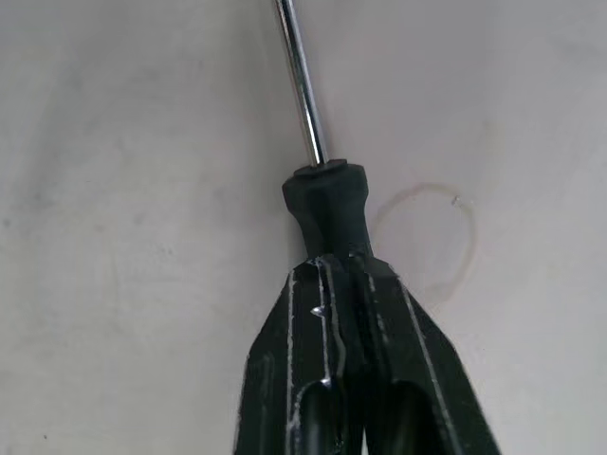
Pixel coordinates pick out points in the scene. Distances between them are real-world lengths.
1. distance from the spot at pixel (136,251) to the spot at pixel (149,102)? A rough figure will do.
~4 centimeters
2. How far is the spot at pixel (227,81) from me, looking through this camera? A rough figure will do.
~9 centimeters
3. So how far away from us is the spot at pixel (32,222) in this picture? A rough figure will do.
~9 centimeters
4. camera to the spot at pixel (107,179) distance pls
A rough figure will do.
~9 centimeters
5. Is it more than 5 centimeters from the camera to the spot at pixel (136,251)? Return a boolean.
true
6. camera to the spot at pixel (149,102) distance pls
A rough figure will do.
~9 centimeters
